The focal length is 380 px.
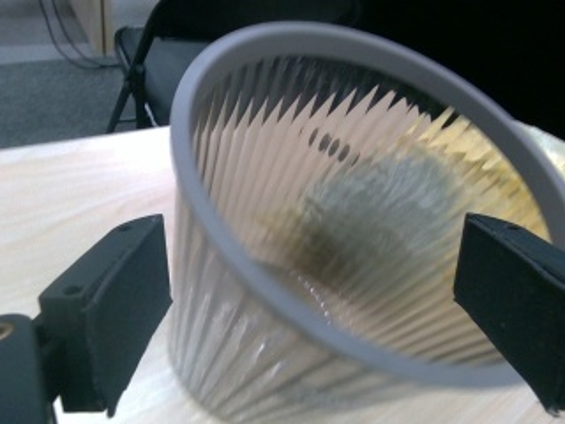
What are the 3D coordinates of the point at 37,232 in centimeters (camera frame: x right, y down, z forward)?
(-23.4, 2.0, 36.1)

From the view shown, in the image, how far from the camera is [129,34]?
946 mm

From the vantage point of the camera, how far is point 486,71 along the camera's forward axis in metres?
0.749

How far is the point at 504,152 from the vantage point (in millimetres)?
228

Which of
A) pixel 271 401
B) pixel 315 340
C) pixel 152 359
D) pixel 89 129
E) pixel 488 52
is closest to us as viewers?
pixel 315 340

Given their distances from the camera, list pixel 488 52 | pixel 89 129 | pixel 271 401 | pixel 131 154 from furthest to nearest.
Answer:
pixel 89 129 > pixel 488 52 > pixel 131 154 > pixel 271 401

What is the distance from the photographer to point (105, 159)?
1.427 ft

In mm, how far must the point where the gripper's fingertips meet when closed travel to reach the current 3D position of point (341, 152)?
173

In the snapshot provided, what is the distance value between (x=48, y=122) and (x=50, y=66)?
286 millimetres

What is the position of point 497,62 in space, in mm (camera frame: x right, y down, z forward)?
(408, -284, 731)

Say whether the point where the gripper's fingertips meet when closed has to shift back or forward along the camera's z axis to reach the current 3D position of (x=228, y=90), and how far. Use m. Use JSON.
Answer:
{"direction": "forward", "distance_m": 0.102}

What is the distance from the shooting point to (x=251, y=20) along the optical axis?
747 mm

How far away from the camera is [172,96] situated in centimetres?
85.5

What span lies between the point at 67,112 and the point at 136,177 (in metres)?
1.036

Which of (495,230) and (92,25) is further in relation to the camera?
(92,25)

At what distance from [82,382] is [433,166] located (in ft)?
0.780

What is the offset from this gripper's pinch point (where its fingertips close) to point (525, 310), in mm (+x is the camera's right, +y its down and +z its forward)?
(41, 12, -36)

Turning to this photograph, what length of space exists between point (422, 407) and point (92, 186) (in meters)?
0.414

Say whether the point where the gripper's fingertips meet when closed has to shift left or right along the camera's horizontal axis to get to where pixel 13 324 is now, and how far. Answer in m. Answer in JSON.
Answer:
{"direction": "left", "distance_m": 0.052}

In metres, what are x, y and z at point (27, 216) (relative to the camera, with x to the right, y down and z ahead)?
(-0.248, 0.004, 0.367)

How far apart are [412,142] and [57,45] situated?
1595 mm

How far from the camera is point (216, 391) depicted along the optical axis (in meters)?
0.253

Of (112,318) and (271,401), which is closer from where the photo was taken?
(112,318)

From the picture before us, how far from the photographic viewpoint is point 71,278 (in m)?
0.069

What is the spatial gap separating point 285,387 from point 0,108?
1409mm

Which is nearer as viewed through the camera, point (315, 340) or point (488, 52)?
point (315, 340)

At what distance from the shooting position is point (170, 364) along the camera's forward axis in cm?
33.4
